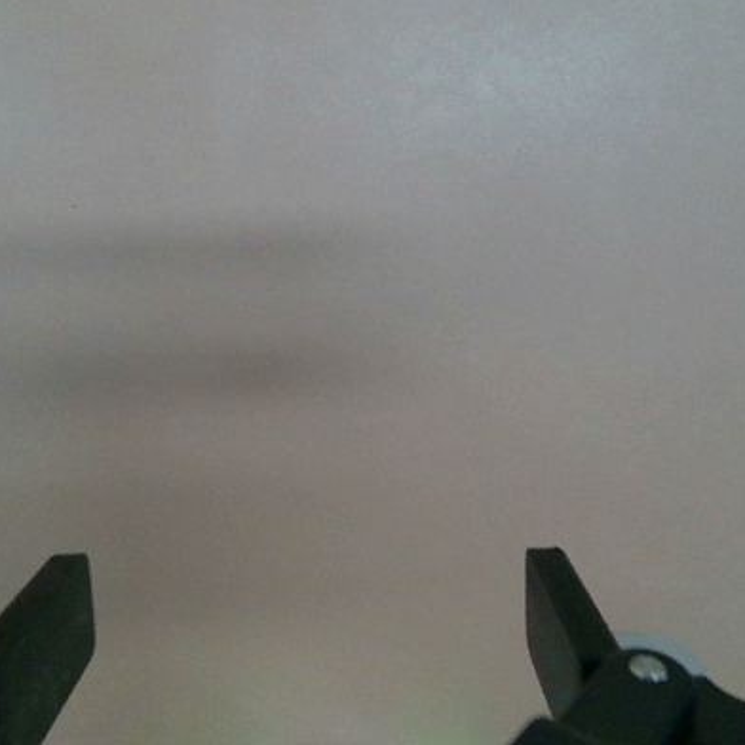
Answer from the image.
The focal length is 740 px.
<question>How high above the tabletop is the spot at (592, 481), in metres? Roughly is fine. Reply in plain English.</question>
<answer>It's 0.00 metres up.</answer>
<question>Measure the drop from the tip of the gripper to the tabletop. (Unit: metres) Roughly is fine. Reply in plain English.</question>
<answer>I'd estimate 0.42 metres.</answer>
